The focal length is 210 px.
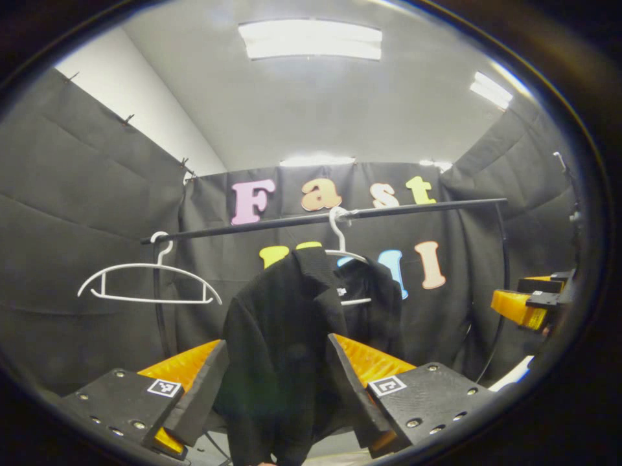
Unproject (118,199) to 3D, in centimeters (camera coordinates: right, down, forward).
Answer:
(-87.3, -18.6, 63.7)

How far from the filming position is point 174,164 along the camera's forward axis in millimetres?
1133

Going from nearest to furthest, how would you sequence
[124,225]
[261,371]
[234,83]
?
[261,371]
[124,225]
[234,83]

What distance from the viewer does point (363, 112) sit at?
206.0 centimetres

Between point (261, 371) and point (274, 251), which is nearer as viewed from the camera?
point (261, 371)

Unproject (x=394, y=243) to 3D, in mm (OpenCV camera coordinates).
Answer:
(439, 60, 1014)

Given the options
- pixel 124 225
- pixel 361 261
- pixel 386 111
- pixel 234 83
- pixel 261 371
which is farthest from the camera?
pixel 386 111

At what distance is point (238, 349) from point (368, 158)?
10.349ft

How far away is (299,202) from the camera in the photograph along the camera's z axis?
121.9 centimetres

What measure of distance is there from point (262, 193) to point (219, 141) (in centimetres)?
187.1

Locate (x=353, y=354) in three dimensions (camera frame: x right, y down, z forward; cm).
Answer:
(3.2, 8.9, 11.3)

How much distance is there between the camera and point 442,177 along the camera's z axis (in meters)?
1.10

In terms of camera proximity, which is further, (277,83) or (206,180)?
(277,83)

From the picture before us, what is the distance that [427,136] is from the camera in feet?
7.32

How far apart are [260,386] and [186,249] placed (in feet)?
3.46

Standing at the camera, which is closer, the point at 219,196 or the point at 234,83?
the point at 219,196

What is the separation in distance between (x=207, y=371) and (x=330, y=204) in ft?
3.77

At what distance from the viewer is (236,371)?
186 millimetres

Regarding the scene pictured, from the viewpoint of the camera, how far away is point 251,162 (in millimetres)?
2898

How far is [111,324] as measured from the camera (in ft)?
1.48

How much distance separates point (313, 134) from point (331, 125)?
0.952 ft

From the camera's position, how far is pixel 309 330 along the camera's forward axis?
0.23m

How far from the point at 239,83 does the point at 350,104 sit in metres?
1.28
